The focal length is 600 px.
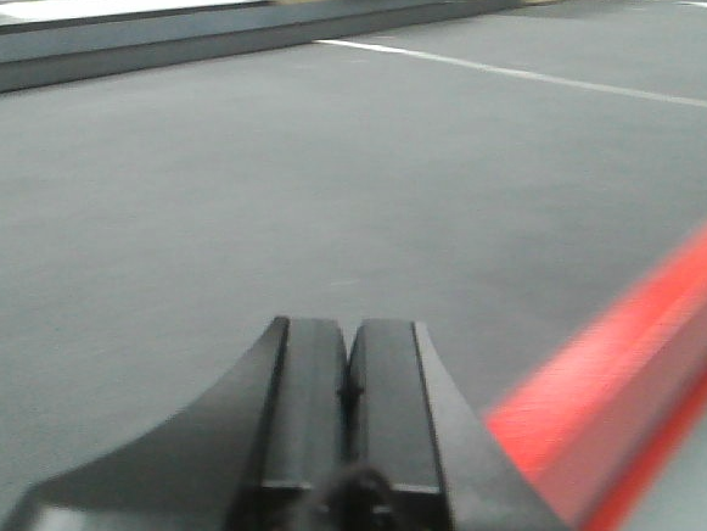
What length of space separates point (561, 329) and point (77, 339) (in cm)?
29.1

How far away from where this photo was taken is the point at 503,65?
104.3 cm

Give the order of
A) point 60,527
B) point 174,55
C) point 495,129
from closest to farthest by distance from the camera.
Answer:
point 60,527 → point 495,129 → point 174,55

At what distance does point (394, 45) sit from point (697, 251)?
3.059ft

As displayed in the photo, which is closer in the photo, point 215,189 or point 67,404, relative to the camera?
point 67,404

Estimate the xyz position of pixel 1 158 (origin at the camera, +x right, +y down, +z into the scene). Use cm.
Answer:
(-39.8, -12.1, 67.0)

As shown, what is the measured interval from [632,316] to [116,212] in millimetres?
418

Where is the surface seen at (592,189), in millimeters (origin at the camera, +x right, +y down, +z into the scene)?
(212, -68, 539)

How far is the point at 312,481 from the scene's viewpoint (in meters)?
0.08

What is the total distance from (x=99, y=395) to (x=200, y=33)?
0.97 metres

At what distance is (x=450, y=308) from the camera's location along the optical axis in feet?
1.26

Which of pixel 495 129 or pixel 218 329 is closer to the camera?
pixel 218 329

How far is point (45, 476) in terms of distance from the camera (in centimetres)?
28.0

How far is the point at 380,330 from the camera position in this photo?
12.1cm

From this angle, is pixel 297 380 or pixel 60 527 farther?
pixel 297 380

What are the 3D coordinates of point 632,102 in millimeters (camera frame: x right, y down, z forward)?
(365, -214, 791)

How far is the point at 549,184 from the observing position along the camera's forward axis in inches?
21.75

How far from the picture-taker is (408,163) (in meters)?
0.62

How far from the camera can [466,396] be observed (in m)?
0.32

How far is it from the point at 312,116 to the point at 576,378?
0.56 meters

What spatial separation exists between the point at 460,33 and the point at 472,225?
3.296 feet

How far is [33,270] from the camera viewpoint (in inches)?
17.53

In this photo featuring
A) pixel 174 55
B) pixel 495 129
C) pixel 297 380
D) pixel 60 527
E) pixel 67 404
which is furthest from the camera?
pixel 174 55
